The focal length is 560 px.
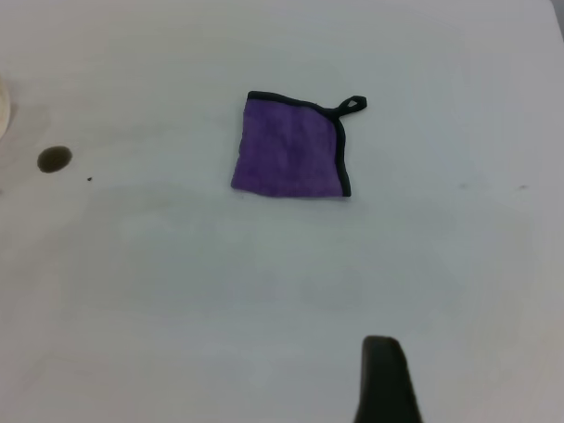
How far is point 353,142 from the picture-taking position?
0.581 metres

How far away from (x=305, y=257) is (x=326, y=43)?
27.5 centimetres

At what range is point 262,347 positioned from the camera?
1.543 ft

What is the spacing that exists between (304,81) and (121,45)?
0.693 feet

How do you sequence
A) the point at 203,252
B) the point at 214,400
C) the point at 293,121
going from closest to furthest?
the point at 214,400 → the point at 203,252 → the point at 293,121

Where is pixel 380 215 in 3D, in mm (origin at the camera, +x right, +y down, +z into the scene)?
(94, 4, 536)

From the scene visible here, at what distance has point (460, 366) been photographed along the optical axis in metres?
0.465

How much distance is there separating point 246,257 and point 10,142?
273 millimetres

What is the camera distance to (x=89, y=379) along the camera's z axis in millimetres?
455

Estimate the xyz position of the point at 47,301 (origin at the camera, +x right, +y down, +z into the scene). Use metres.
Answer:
(-0.202, 0.078, 0.489)

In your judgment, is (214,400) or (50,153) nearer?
(214,400)

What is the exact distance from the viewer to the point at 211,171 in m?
0.560

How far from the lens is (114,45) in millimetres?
645

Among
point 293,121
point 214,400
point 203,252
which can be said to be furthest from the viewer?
point 293,121

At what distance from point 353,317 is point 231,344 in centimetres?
10.7

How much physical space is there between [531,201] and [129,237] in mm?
382

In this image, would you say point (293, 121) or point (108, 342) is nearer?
point (108, 342)

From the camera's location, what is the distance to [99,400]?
17.61 inches

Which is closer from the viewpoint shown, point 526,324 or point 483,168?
point 526,324

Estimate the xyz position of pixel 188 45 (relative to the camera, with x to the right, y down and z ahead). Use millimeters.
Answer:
(-106, -188, 647)

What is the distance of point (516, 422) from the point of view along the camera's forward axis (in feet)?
1.456

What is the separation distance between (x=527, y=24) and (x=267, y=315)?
0.470 meters

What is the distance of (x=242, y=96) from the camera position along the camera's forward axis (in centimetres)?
61.0
